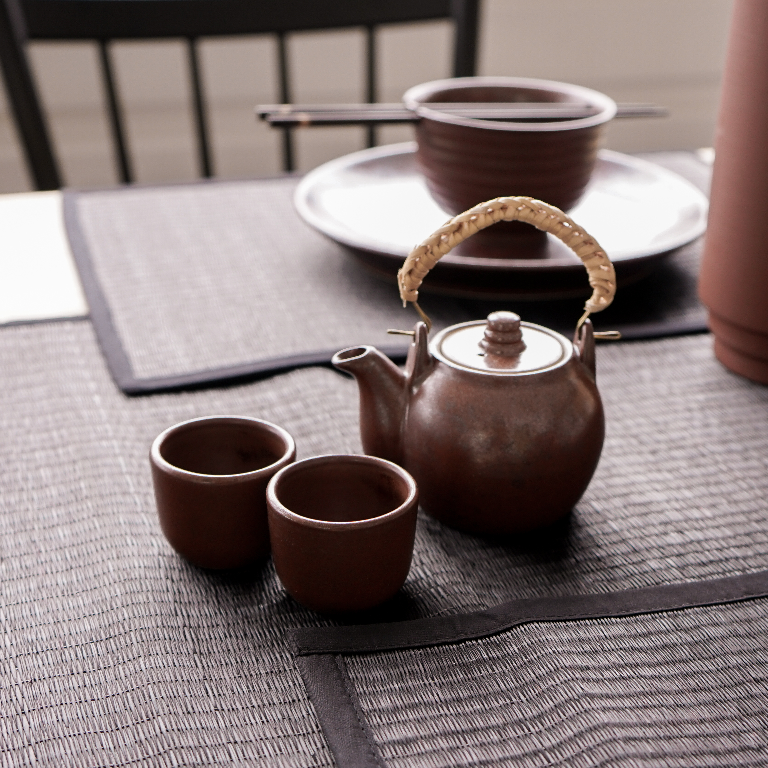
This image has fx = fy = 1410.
Q: Measure the width of the small brown tea cup @ (217,487) from the image. Give it in meters.
A: approximately 0.066 meters
Q: What's the actual width across the brown ceramic teapot? Give it in meters.
A: approximately 0.119 meters
Q: If you measured the pair of chopsticks with a tape, what would you get along its longest side? Give it in meters.
A: approximately 0.235 meters
Q: How wide is the brown ceramic bowl @ (506,145), for grasping purposes? Give it in meters.
A: approximately 0.102 meters
